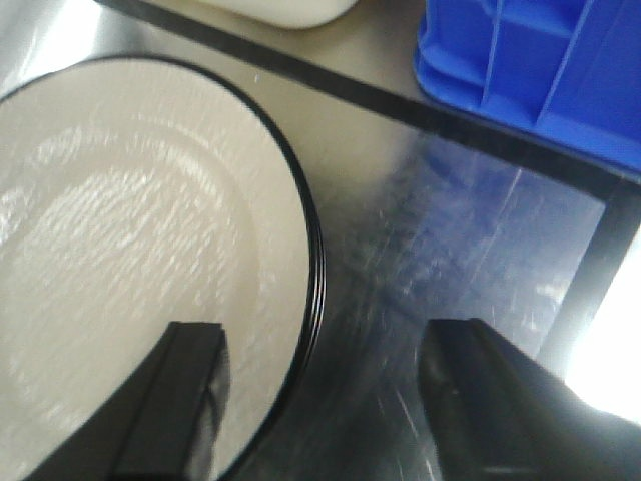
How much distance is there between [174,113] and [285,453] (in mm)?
175

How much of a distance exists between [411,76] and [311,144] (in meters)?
0.065

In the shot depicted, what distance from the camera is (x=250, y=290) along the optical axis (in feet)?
0.750

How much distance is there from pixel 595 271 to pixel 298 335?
14.1 cm

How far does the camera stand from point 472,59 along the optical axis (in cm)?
22.3

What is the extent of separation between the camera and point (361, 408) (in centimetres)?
23.2

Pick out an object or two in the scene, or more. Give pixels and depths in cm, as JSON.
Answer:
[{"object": "tabletop", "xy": [451, 241], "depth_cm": 24.6}]

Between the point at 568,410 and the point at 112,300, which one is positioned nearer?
the point at 568,410

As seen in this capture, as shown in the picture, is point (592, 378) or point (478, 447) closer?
point (478, 447)

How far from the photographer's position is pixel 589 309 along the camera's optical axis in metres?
0.226

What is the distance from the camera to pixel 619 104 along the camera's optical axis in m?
0.201

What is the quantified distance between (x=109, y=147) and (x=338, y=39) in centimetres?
14.2

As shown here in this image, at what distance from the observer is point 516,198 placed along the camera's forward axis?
0.805ft

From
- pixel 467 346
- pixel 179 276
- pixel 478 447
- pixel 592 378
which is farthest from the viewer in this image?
pixel 179 276

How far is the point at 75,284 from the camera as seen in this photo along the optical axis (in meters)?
0.262

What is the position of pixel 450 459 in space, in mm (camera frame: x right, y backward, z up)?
(23, -86, -41)

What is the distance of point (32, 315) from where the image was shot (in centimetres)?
25.8

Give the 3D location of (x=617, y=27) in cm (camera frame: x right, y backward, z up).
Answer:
(9.7, -16.1, 6.4)
